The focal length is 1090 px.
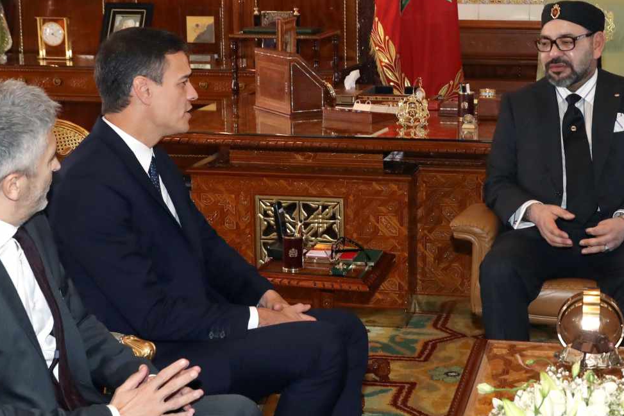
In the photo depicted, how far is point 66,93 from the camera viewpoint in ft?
24.2

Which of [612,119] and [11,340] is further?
[612,119]

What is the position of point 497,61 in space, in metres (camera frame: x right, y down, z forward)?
(1.23, -0.97, 7.23)

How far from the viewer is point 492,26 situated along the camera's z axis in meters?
7.20

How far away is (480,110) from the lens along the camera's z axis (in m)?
5.19

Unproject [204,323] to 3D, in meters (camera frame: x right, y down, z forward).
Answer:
(-0.29, 0.31, 2.95)

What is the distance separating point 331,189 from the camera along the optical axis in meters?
4.67

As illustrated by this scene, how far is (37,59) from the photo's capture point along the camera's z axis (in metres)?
7.74

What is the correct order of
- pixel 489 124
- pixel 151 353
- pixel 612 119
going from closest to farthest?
pixel 151 353 → pixel 612 119 → pixel 489 124

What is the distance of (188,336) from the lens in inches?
116

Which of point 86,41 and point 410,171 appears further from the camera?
point 86,41

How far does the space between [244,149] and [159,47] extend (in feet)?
5.72

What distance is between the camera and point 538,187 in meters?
4.13

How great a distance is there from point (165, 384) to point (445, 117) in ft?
9.61

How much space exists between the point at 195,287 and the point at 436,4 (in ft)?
10.3

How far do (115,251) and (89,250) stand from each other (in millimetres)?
72

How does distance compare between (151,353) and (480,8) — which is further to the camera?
(480,8)

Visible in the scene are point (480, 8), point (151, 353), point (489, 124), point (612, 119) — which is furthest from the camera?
point (480, 8)

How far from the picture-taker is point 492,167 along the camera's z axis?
4.22 metres

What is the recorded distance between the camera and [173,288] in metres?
3.03

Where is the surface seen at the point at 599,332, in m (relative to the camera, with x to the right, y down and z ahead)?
(0.79, 0.34, 2.99)

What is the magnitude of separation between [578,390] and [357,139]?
8.51 ft

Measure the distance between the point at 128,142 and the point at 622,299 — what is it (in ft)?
5.95
